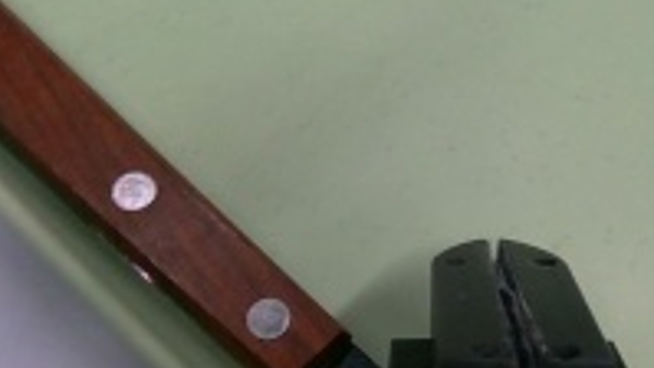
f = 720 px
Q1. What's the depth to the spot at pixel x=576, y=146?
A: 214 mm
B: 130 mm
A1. B: 130 mm

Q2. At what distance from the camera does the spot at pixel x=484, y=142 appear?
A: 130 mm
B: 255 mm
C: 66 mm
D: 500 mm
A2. A: 130 mm

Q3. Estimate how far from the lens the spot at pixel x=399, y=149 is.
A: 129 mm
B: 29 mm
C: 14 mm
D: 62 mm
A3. A: 129 mm

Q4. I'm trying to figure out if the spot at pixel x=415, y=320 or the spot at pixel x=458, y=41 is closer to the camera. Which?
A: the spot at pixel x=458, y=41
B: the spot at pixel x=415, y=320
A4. B: the spot at pixel x=415, y=320

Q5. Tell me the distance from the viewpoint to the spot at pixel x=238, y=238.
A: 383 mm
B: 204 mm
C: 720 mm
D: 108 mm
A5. D: 108 mm

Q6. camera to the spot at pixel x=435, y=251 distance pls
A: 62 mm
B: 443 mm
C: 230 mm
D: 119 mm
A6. D: 119 mm

